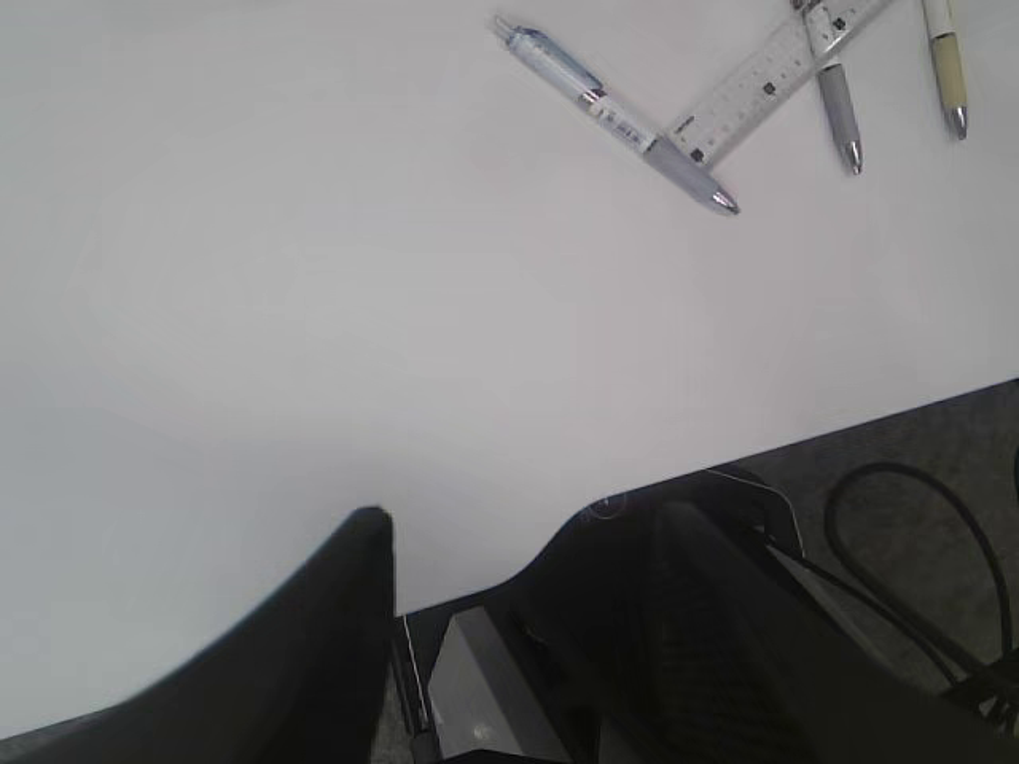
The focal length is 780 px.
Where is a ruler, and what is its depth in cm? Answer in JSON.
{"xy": [819, 31], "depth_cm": 39.8}
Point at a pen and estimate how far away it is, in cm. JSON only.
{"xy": [543, 56], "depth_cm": 37.0}
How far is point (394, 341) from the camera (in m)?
0.36
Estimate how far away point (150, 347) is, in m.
0.34
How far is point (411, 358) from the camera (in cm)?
35.8
